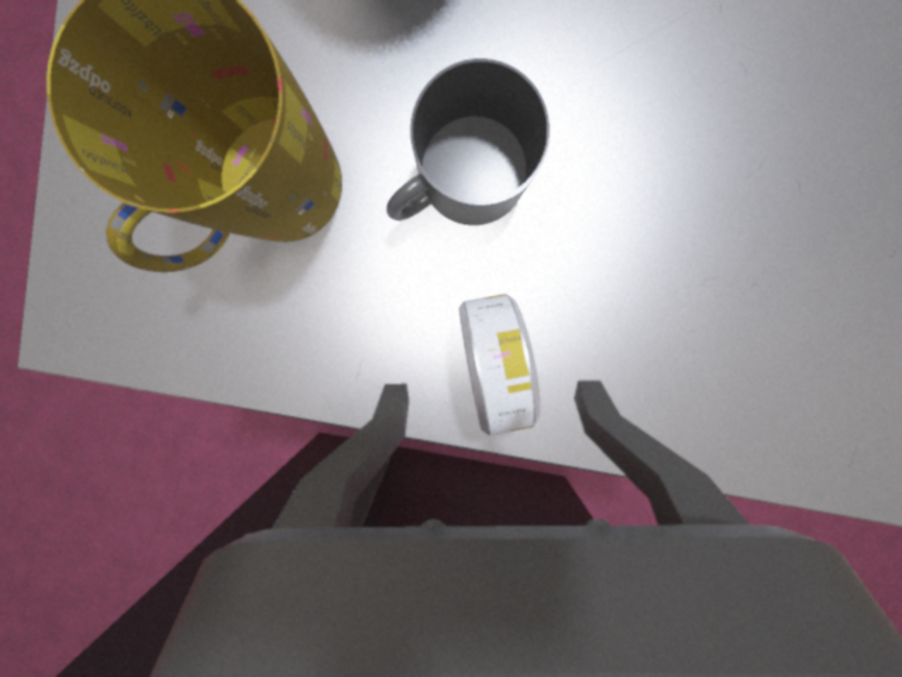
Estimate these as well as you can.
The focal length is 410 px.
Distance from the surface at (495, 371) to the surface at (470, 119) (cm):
18.4
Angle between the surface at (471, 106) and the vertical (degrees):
1
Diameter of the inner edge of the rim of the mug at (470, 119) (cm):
7.4
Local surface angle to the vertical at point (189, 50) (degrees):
2
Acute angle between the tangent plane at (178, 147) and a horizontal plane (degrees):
86
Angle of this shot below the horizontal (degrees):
86
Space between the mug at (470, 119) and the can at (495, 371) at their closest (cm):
4.9
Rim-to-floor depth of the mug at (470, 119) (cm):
6.2
